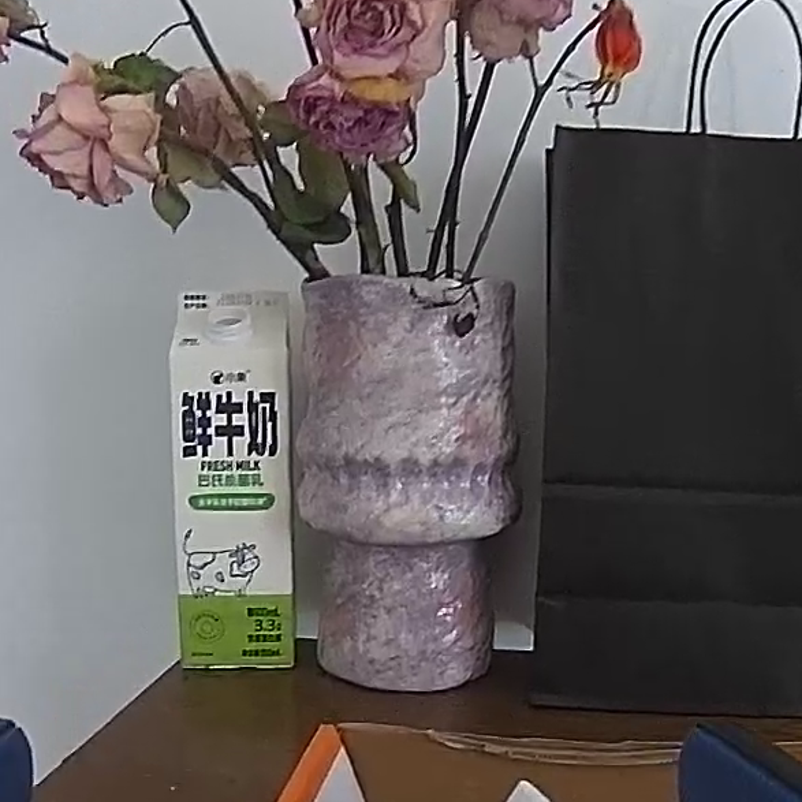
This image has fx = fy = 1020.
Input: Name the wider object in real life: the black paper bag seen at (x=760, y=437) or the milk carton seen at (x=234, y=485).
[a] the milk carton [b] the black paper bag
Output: [b] the black paper bag
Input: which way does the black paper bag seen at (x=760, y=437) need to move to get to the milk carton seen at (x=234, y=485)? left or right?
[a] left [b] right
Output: [a] left
